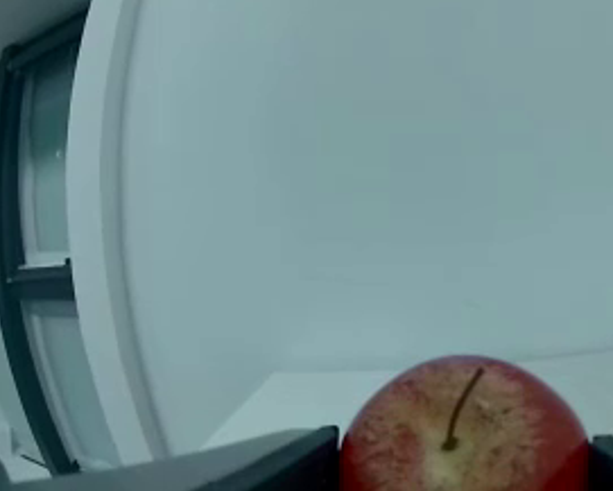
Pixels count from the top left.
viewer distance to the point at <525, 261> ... 424 millimeters
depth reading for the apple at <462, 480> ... 55 millimeters
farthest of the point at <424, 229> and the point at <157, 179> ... the point at <157, 179>
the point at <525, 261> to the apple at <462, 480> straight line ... 466 millimeters
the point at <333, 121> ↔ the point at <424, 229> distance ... 216 millimeters
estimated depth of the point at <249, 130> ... 574 millimeters
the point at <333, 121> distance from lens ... 524 millimeters
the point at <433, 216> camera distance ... 473 millimeters
